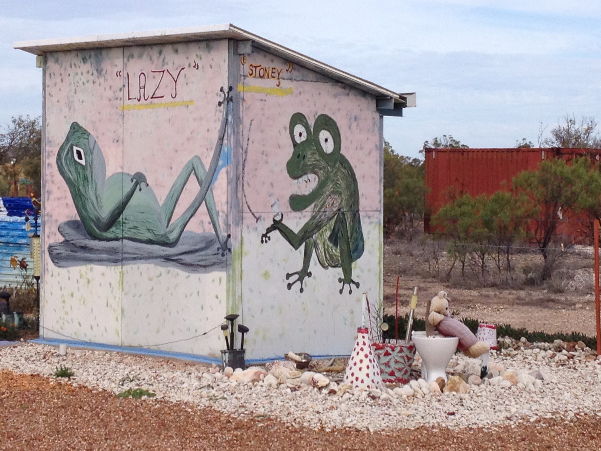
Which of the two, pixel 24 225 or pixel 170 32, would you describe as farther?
pixel 24 225

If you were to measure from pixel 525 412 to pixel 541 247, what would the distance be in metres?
11.7

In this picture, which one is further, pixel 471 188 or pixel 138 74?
pixel 471 188

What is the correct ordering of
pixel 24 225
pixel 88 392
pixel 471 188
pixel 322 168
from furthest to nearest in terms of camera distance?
pixel 471 188
pixel 24 225
pixel 322 168
pixel 88 392

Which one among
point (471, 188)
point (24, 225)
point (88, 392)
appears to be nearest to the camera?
point (88, 392)

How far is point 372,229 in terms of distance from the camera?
10967 mm

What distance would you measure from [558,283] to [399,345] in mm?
10156

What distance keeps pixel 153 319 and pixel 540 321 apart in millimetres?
6883

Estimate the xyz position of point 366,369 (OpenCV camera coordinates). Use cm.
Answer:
(62, 135, 844)

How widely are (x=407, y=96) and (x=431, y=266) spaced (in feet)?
37.2

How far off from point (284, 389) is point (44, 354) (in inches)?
133

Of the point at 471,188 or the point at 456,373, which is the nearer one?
the point at 456,373

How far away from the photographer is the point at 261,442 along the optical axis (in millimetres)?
6825

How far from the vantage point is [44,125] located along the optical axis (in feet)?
35.2

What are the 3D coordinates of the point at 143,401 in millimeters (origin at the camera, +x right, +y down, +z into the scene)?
(-1421, 1587, 8093)

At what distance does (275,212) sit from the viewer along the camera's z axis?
979cm

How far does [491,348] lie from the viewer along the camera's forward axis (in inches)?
424

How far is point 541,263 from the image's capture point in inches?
829

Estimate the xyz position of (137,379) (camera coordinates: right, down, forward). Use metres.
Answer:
(-1.64, 1.54, 8.94)

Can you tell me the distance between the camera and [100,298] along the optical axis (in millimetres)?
10255

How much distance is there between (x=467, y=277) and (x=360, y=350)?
11505mm

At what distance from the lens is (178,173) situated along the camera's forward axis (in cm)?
963

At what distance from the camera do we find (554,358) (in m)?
10.6
